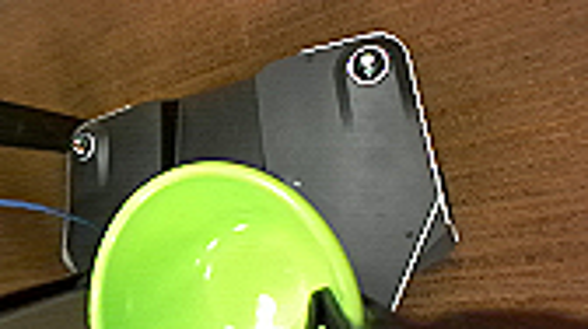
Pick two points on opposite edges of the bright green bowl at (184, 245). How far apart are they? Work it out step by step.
Actual size ≈ 10.8 cm
Edge pixels: (99, 245), (341, 245)
Apparent size = 341 − 99 = 242 px
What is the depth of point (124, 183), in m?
0.568
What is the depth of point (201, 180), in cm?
14.6
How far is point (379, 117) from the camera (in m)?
0.425
